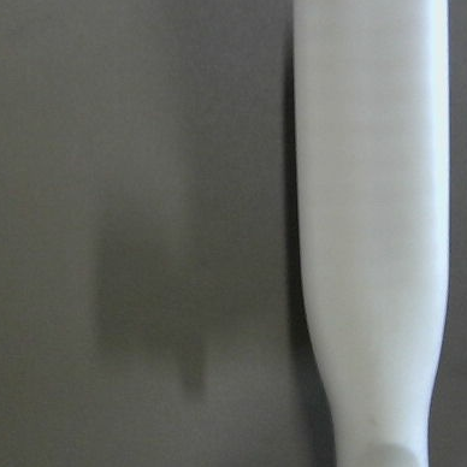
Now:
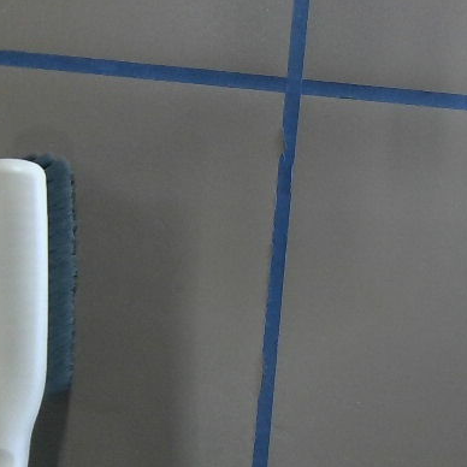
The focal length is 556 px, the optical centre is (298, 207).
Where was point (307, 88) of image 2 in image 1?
out of view
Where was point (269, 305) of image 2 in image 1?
out of view
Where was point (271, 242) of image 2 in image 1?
out of view
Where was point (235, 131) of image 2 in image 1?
out of view
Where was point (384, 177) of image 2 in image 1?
out of view
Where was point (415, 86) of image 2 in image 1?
out of view
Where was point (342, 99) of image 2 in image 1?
out of view
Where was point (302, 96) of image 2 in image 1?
out of view
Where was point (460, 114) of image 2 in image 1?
out of view
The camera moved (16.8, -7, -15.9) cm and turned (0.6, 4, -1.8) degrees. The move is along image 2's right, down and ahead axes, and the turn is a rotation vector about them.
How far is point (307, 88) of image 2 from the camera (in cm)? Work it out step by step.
Match in image 1: out of view, so can't triangulate
Depth: about 36.8 cm
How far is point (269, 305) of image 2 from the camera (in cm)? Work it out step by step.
Match in image 1: out of view, so can't triangulate
Depth: about 36.8 cm
